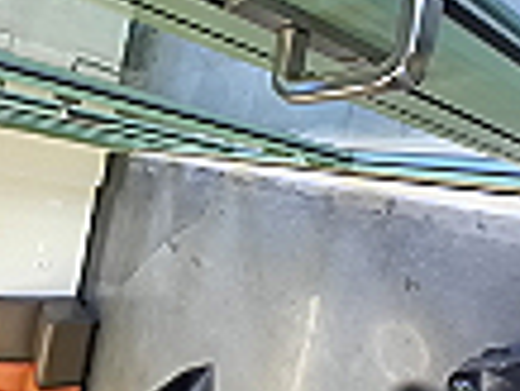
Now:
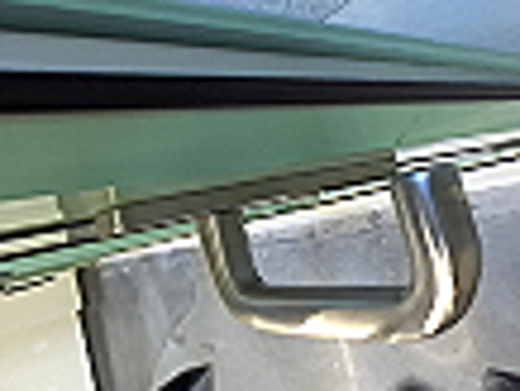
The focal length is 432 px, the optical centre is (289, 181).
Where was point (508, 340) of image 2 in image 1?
[455, 347]
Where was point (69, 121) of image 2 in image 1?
out of view
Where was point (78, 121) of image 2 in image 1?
out of view
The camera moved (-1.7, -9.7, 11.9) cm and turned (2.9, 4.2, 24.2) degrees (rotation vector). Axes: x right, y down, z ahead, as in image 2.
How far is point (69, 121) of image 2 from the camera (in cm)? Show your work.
Match in image 1: out of view, so can't triangulate
Estimated depth: about 11.7 cm
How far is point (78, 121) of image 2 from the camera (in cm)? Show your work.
Match in image 1: out of view, so can't triangulate
Estimated depth: about 11.9 cm
